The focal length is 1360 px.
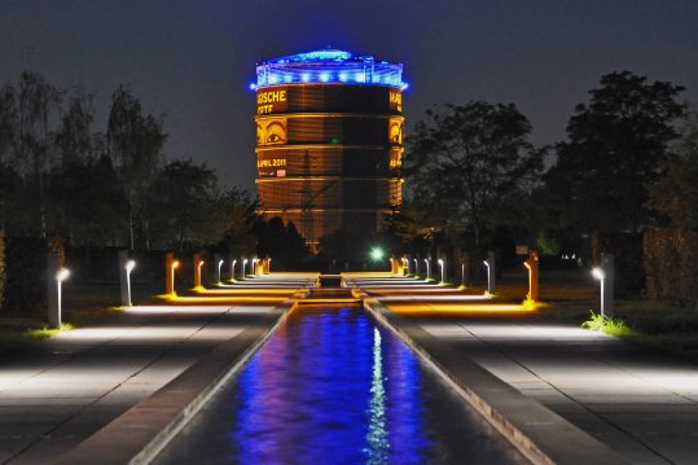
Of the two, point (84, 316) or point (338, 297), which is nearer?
point (84, 316)

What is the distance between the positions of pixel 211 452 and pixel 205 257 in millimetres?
51087

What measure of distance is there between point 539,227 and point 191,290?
22.2 metres

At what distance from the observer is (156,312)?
3555cm

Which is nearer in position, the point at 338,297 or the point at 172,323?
the point at 172,323

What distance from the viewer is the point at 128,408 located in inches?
581

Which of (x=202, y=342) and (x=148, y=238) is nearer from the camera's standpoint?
(x=202, y=342)

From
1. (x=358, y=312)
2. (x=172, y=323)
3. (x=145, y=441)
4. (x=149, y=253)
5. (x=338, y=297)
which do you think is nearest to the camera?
(x=145, y=441)

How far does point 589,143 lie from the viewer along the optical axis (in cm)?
6837

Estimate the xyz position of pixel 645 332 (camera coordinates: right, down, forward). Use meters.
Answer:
(5.84, 1.96, 26.95)

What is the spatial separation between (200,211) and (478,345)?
1789 inches

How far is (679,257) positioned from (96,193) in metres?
36.6

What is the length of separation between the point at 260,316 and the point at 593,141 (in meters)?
38.6

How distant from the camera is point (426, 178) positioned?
66910 mm

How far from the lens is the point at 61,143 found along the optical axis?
66271 mm

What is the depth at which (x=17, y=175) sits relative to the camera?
6507 centimetres

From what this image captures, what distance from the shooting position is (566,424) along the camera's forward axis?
42.4ft

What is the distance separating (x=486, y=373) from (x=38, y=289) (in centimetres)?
1808

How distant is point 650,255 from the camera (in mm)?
36687

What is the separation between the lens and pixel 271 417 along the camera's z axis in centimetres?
1458

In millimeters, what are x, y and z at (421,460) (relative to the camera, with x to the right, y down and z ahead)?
(624, 1961, 11750)

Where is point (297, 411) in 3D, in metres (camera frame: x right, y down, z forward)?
(-0.57, 1.97, 15.07)

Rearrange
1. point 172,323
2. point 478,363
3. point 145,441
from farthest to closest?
point 172,323
point 478,363
point 145,441
